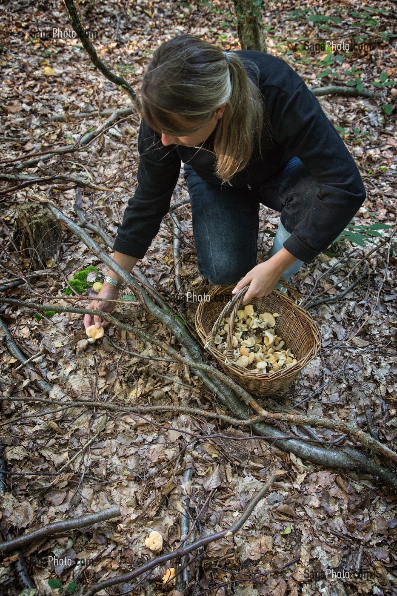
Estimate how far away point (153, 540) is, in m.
1.697
